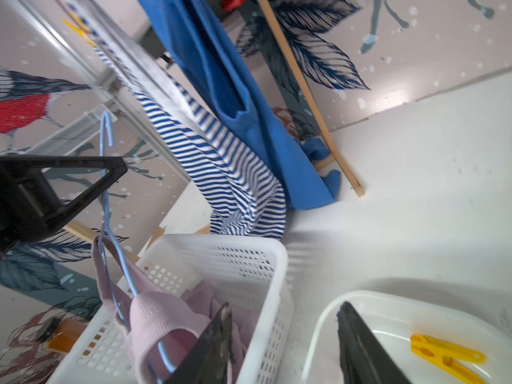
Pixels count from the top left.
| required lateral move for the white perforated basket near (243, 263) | left |
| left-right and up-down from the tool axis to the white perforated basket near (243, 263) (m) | left 0.065; down 0.157 |
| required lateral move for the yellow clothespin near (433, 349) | right |
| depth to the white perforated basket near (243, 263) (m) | 0.335 |
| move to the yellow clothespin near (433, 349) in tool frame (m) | right 0.139; down 0.127; forward 0.056 |
